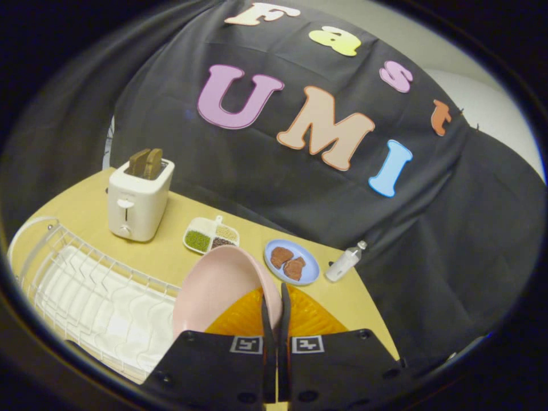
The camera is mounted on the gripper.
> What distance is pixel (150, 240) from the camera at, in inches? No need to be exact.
16 inches.
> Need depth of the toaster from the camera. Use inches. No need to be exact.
12 inches.
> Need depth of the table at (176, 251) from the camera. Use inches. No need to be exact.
17 inches.
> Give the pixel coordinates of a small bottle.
(345, 261)
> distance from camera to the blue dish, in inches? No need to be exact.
22 inches.
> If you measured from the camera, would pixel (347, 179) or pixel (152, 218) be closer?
Pixel (152, 218).
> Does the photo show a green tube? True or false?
False.
